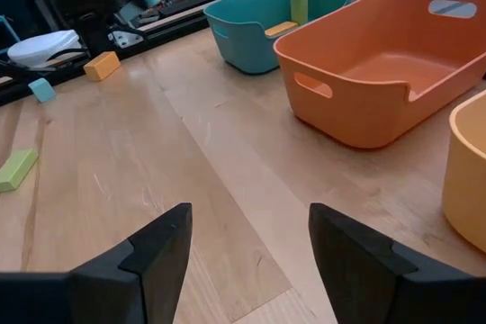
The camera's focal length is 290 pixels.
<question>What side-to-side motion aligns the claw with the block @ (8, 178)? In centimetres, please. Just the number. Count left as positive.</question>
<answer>+26.3</answer>
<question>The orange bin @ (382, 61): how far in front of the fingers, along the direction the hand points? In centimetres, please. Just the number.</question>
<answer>29.8</answer>
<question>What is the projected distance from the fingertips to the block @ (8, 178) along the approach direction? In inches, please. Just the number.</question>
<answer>8.5</answer>
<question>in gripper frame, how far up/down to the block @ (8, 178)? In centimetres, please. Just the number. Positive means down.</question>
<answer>+8.0</answer>
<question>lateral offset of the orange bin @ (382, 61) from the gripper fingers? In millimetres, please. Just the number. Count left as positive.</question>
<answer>-192</answer>
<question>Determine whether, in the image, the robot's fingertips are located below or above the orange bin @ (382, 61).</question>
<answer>below</answer>
